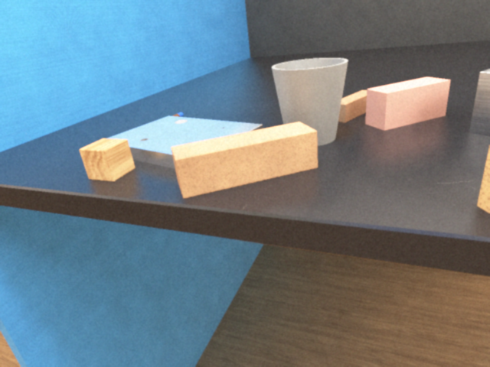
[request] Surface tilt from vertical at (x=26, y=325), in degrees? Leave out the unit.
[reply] 0
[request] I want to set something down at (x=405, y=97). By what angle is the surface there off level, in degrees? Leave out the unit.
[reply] 90
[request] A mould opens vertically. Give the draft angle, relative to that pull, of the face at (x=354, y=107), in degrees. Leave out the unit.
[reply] 0
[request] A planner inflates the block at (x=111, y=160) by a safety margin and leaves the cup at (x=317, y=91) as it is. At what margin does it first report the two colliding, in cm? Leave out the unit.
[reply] 17
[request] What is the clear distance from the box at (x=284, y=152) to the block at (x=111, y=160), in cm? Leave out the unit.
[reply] 7
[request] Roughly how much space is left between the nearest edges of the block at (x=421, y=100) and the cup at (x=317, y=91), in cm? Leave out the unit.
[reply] 5
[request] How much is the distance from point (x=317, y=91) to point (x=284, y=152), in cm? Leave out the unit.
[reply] 8
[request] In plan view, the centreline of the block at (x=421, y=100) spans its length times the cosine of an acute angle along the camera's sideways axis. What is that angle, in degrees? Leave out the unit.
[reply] 21
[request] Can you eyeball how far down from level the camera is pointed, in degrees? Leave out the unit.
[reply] 25
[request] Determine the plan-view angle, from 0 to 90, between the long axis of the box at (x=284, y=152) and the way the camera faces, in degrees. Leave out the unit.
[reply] 76
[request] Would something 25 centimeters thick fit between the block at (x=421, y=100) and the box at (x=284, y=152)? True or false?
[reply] false
